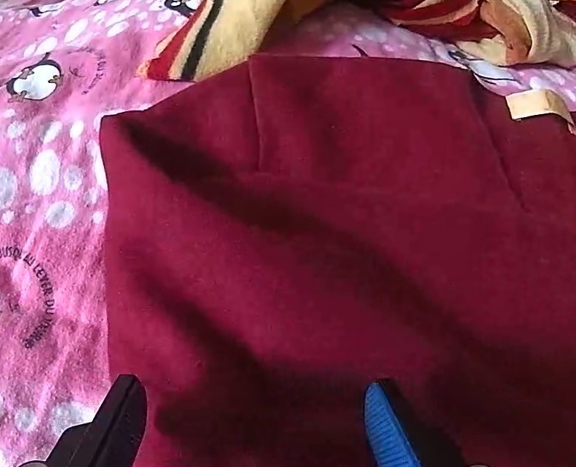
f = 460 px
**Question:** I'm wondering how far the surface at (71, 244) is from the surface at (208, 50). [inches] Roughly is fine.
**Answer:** Around 5 in.

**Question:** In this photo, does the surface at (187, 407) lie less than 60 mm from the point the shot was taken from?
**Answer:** no

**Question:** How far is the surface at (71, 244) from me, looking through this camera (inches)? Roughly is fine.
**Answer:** 7 in or so.

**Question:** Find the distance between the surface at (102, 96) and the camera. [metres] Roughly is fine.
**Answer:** The depth is 0.21 m.

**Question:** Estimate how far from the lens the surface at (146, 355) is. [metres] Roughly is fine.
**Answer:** It's 0.14 m away.

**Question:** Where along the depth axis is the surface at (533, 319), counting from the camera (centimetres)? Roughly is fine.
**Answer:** I'd say 17 cm.

